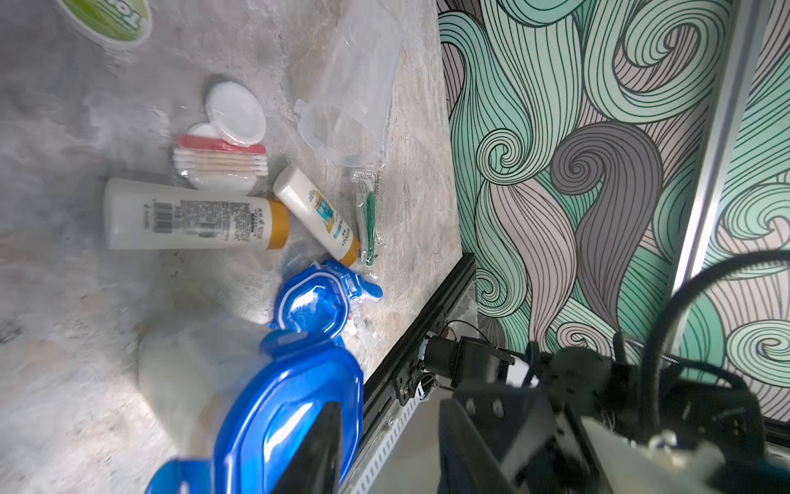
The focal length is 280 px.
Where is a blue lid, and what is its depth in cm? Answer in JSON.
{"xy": [290, 419], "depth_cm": 12.7}
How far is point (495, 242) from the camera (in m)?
0.698
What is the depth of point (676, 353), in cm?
59.4
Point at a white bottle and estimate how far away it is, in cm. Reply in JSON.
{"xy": [188, 220], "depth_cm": 18.9}
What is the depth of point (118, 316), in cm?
18.3
